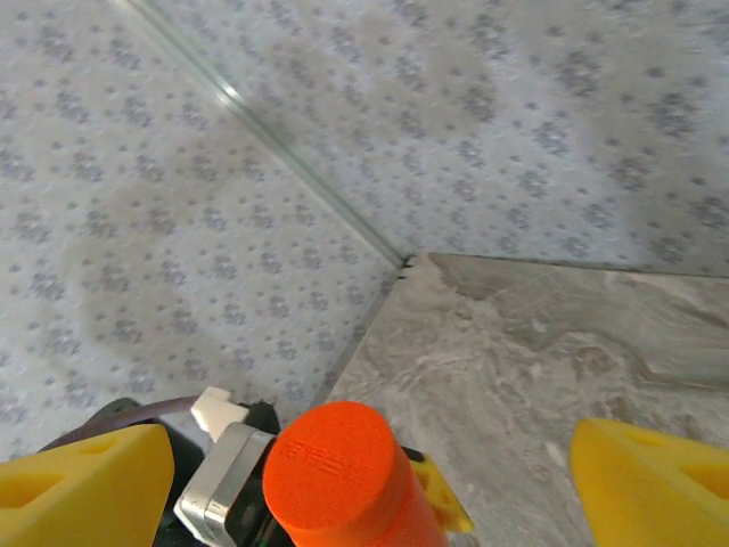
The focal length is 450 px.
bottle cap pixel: <333, 465>
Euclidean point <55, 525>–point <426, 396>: 662 mm.
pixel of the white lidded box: White lidded box not found.
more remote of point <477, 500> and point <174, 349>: Point <174, 349>.
